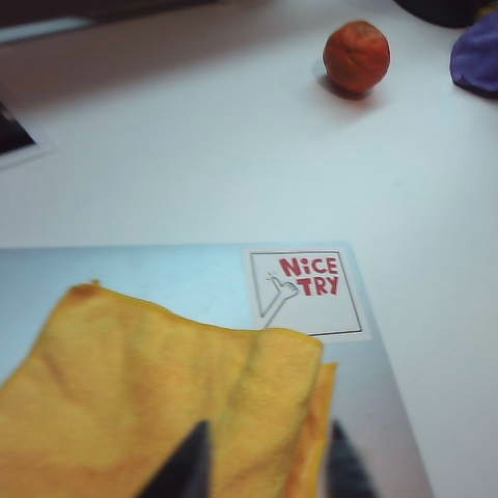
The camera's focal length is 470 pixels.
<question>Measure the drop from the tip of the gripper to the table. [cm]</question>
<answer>The drop is 22.7cm.</answer>
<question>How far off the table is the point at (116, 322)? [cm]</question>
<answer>It's 3.5cm up.</answer>
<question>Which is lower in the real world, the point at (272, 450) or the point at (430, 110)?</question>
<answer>The point at (430, 110) is lower.</answer>
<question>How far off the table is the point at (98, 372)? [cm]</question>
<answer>Its height is 3.2cm.</answer>
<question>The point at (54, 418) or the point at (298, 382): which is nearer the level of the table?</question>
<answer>It's the point at (54, 418).</answer>
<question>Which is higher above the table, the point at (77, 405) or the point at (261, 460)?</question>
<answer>The point at (261, 460) is higher.</answer>
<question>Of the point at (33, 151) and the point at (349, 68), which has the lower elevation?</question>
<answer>The point at (33, 151) is lower.</answer>
